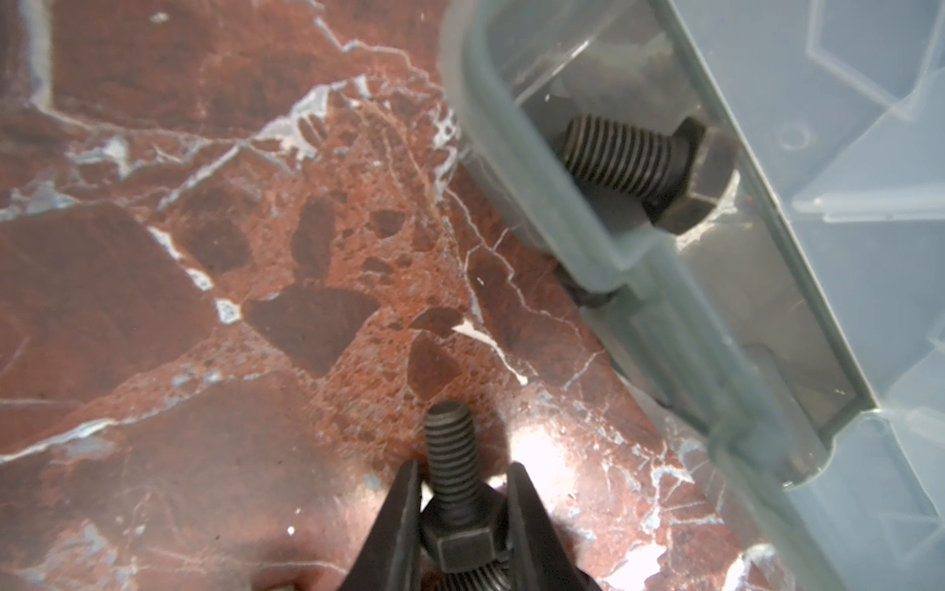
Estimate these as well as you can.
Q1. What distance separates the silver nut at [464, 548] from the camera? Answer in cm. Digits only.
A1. 8.2

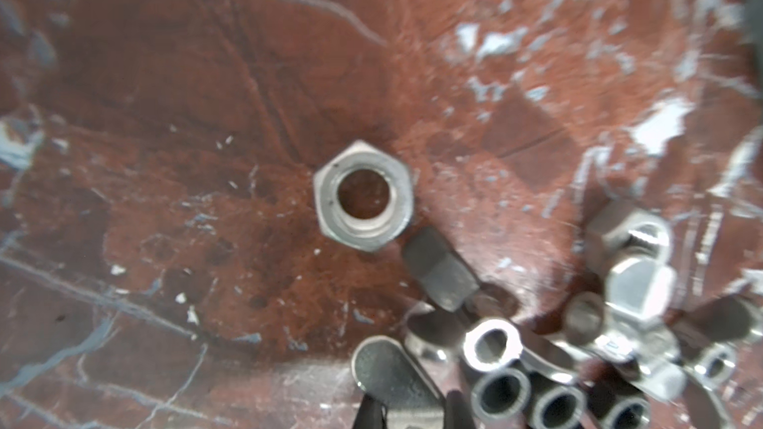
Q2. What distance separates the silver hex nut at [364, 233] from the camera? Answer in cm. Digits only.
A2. 8.5

